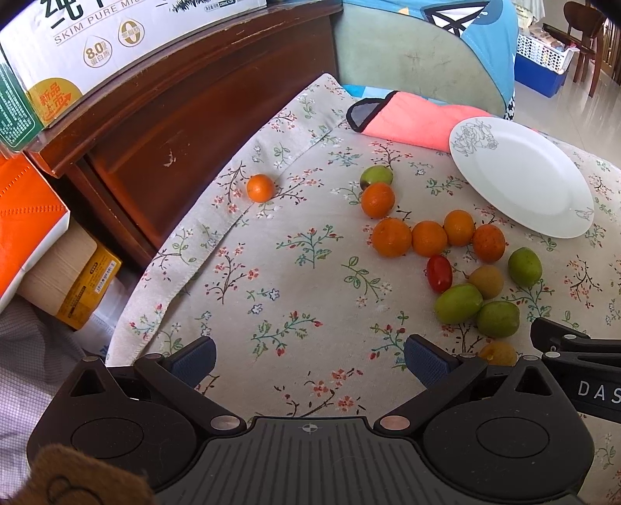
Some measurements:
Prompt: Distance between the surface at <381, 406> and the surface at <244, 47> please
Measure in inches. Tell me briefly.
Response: Straight-line distance, the surface at <381, 406> to the surface at <244, 47>: 14.5in.

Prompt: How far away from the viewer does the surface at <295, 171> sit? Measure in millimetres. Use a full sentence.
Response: Looking through the camera, the surface at <295, 171> is about 323mm away.

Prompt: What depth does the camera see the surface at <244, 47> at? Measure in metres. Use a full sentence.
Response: The distance from the camera to the surface at <244, 47> is 0.248m.

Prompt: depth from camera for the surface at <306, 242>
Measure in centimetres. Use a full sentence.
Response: Looking through the camera, the surface at <306, 242> is about 26.0cm away.

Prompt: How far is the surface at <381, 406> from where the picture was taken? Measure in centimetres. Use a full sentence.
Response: From the lens, the surface at <381, 406> is about 17.7cm away.

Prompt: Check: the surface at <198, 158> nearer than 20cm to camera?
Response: no

